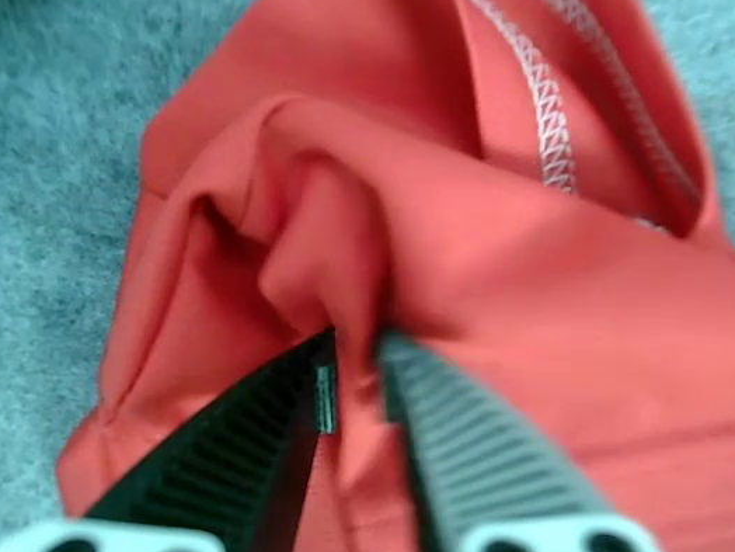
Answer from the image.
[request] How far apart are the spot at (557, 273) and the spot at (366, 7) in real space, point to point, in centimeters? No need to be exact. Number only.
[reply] 6
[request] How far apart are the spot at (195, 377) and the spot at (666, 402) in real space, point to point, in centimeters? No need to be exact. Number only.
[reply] 10
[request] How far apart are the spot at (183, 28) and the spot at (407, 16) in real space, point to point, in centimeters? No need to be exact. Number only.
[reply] 5
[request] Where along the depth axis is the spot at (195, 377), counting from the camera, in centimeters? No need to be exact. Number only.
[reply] 13
